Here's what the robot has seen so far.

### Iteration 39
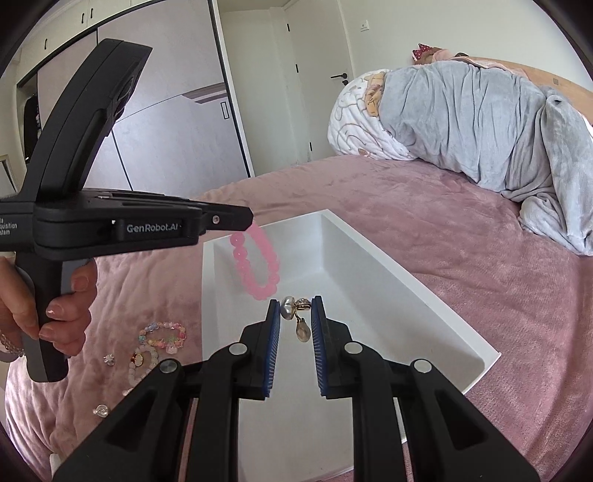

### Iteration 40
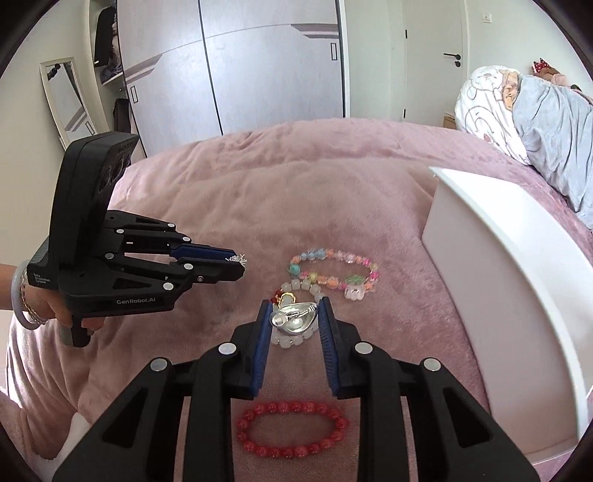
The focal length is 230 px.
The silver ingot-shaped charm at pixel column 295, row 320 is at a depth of 12.4 cm.
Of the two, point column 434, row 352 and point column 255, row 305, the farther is point column 255, row 305.
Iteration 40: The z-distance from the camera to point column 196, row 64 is 105.2 cm.
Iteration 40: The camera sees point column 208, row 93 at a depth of 122.3 cm.
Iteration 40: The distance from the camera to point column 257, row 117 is 141.2 cm.
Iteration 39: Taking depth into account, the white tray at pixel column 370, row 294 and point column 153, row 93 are 179.1 cm apart.
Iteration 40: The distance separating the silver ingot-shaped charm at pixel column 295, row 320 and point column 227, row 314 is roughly 10.7 cm.
